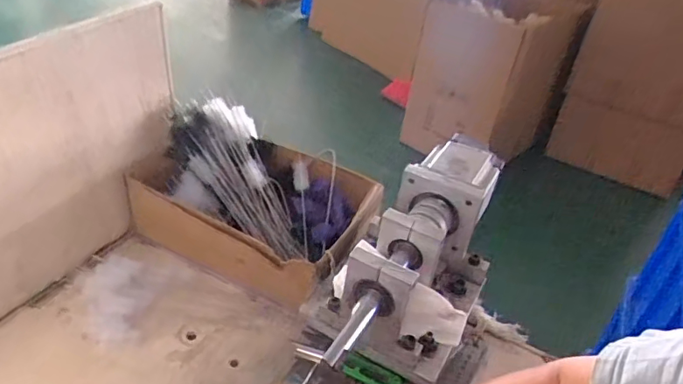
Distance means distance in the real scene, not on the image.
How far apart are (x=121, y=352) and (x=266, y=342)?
0.506 feet

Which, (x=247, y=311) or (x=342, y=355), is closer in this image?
(x=342, y=355)

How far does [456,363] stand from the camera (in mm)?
591

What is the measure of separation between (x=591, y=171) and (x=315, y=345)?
2131 mm

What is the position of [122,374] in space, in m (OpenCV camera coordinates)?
(-0.225, 0.188, 0.522)

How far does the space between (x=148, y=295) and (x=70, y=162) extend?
0.175 meters

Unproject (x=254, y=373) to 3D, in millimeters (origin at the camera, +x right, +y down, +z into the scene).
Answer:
(-93, 195, 552)

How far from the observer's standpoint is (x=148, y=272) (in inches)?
24.46

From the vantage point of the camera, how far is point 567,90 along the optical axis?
2073 mm

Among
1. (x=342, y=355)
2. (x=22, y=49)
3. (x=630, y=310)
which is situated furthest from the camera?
(x=630, y=310)

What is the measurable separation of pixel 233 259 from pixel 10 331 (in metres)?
0.249

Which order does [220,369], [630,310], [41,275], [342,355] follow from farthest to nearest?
[630,310], [41,275], [220,369], [342,355]

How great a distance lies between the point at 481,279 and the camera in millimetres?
593

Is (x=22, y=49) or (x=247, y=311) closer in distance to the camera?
(x=22, y=49)

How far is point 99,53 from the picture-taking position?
22.08 inches

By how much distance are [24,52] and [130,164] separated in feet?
0.624

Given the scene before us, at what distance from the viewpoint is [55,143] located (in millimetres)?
554

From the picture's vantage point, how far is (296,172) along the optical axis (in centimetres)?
70.8

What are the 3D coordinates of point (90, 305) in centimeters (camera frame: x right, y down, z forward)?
(-28.5, 12.9, 57.8)

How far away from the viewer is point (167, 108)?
68.1 cm

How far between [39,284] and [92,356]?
0.450 ft

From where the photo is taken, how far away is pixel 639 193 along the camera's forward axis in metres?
2.335

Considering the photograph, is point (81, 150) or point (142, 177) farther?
point (142, 177)
